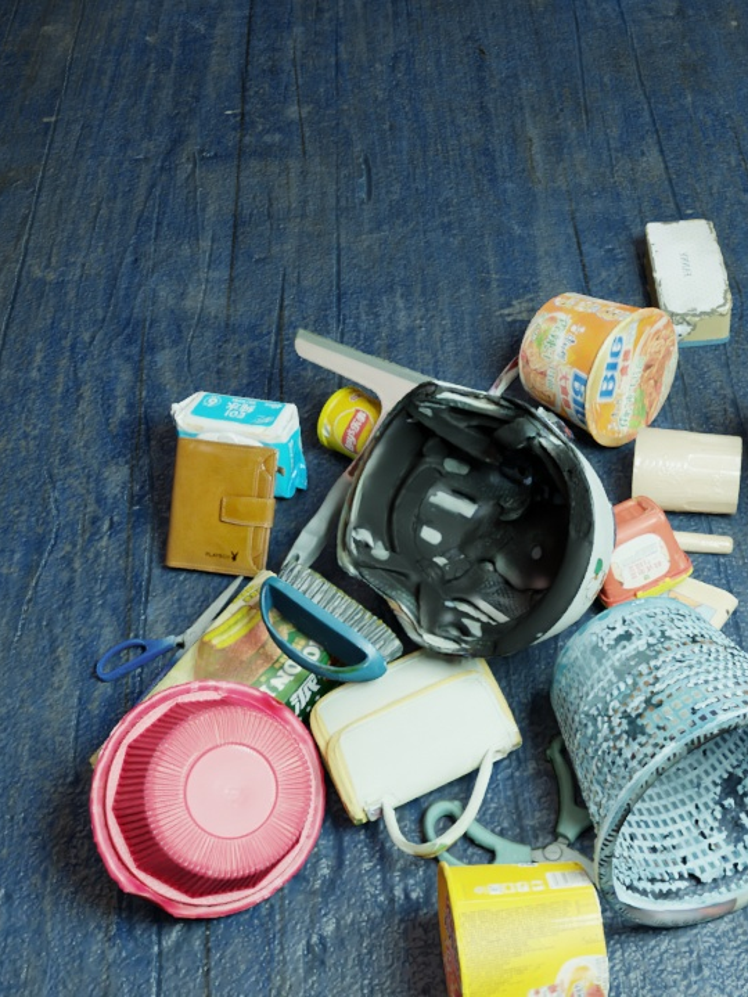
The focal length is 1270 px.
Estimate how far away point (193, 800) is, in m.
0.988
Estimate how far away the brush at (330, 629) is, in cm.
111.0
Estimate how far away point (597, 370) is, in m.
1.281
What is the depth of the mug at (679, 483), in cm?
126.1
